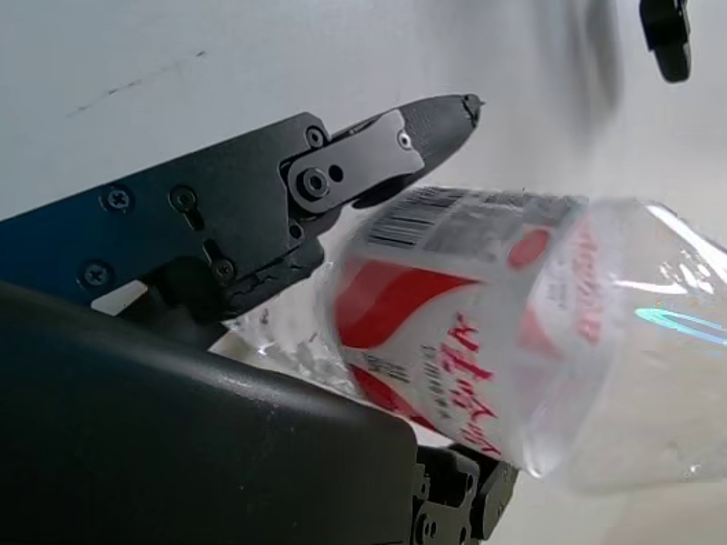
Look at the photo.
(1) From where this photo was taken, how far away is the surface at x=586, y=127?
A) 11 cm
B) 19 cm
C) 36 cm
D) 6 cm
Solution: C
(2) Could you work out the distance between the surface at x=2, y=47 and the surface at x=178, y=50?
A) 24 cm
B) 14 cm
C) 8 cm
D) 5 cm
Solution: D
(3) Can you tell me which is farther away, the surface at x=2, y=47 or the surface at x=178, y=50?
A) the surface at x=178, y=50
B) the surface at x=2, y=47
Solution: A
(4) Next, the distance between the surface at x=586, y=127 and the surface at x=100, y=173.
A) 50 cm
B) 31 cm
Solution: B
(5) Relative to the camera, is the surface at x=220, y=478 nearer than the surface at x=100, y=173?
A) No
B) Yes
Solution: B
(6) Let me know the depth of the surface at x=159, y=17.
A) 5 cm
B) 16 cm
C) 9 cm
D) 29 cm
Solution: B
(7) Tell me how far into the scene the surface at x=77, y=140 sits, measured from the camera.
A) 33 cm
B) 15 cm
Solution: B
